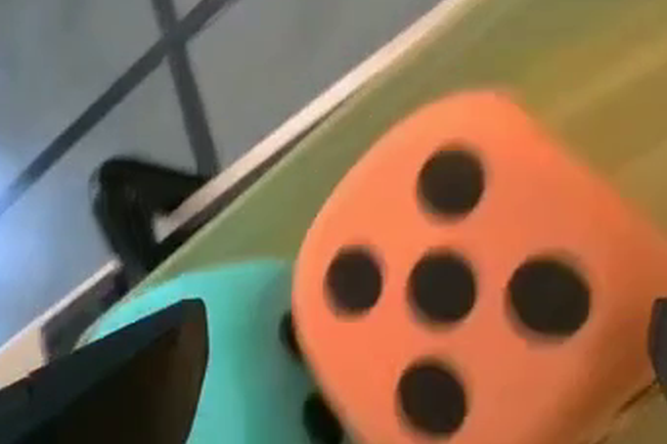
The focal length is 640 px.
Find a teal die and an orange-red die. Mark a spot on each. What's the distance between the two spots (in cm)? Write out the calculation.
Teal die: at (245, 378), depth ~ 16.2 cm
Orange-red die: at (466, 323), depth ~ 12.7 cm
Difference across the image ~ 5.5 cm
Depth difference = 16.2 - 12.7 = 3.5 cm
Distance = sqrt(difference across the image**2 + depth difference**2) = sqrt(5.5**2 + 3.5**2) = 6.5 cm
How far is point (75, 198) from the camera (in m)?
1.796
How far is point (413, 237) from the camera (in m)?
0.136
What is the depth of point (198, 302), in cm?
10.5
